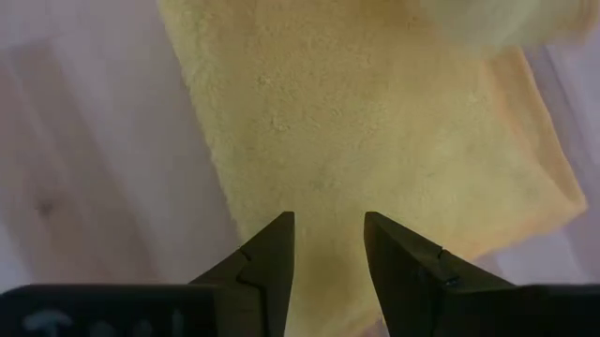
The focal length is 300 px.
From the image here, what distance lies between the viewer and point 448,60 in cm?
14.6

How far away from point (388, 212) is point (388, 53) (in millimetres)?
73

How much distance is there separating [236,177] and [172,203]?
26 millimetres

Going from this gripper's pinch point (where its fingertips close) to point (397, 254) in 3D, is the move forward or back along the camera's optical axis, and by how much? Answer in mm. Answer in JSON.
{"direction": "back", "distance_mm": 32}

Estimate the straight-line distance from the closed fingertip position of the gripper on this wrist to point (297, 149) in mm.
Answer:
35

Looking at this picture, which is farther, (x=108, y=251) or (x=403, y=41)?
(x=403, y=41)

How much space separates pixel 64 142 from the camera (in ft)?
0.360

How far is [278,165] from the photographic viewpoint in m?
0.125

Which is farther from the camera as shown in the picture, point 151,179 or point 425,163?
point 425,163

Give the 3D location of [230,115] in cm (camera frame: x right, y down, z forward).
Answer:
(-2.9, -2.2, 12.3)

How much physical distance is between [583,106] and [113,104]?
0.227 meters

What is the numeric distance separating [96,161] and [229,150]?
48 millimetres

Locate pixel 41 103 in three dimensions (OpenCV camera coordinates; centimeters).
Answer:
(-9.4, -2.4, 10.9)

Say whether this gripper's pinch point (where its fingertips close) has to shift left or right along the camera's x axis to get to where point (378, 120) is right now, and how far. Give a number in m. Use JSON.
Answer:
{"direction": "right", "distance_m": 0.024}

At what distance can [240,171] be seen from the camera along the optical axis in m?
0.122

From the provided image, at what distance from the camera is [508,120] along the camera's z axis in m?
0.151

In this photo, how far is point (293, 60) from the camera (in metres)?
0.130

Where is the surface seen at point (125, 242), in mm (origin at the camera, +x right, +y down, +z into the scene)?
(-65, 27, 111)

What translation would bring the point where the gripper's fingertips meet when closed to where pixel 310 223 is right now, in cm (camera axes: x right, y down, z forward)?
(-0.7, 0.3, 1.7)

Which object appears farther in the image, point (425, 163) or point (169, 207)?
point (425, 163)

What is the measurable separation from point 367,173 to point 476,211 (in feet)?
0.191

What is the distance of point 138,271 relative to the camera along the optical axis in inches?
4.39

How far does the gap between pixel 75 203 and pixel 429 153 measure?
0.146 metres

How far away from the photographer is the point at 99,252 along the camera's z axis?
4.30 inches

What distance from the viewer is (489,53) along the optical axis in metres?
0.152
